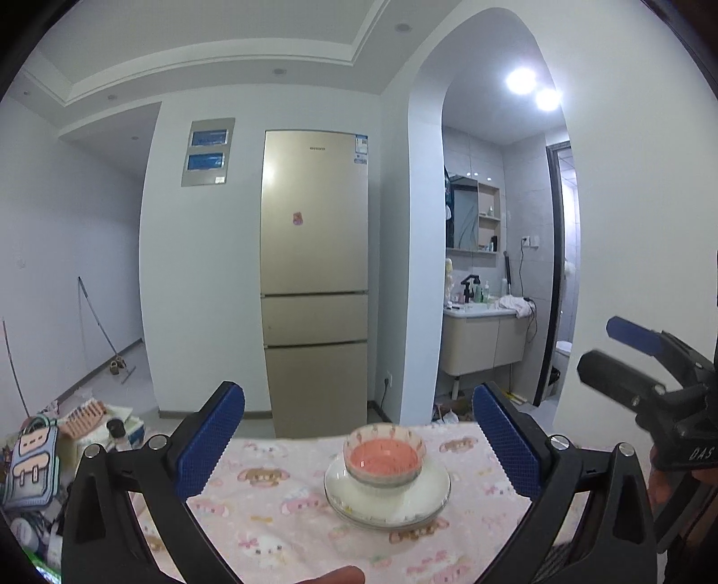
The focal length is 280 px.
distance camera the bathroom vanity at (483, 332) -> 5.6 ft.
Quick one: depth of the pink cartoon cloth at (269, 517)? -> 1.1 ft.
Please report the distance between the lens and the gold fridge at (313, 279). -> 4.2 ft.
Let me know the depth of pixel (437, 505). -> 1.0 ft.
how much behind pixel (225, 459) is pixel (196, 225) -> 3.5 ft.
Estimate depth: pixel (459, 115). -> 5.6 ft.
